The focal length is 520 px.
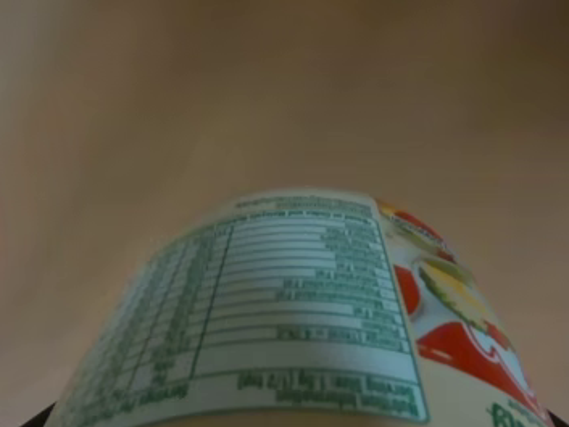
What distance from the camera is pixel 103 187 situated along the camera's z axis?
1.265 ft

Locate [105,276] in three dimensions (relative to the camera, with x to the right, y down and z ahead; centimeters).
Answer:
(-12.3, 4.4, 36.5)

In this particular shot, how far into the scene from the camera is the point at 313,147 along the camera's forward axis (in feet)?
1.11

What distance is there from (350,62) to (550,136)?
0.433ft

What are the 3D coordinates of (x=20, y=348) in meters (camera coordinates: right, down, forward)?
(-0.187, 0.096, 0.375)

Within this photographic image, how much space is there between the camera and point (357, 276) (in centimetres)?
7.7

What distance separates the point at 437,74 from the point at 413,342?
284mm

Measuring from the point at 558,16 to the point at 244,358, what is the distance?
32.3 centimetres

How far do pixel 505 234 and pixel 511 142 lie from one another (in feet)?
0.18

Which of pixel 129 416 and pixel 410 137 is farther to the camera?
pixel 410 137

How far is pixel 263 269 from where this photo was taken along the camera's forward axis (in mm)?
78

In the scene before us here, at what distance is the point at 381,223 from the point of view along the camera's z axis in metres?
0.09

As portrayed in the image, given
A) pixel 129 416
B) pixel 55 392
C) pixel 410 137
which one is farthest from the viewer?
pixel 55 392

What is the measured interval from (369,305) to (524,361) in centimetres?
23.2

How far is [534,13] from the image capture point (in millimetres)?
310

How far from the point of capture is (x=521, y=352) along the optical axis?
26.7cm

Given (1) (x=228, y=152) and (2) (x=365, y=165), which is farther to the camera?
(1) (x=228, y=152)

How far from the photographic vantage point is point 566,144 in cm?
28.5

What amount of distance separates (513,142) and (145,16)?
0.28m

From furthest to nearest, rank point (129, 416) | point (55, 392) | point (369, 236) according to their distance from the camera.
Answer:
point (55, 392), point (369, 236), point (129, 416)

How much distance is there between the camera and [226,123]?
36.4cm

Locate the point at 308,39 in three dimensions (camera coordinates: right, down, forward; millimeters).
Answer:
(17, -120, 360)

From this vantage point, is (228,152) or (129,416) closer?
(129,416)
